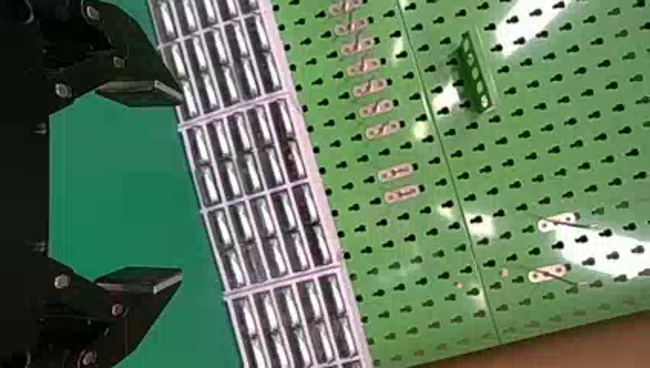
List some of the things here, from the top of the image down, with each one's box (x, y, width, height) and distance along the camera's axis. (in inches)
- green perforated metal panel: [274, 0, 376, 366], 28.3 in
- green metal bracket: [452, 31, 45, 82], 26.7 in

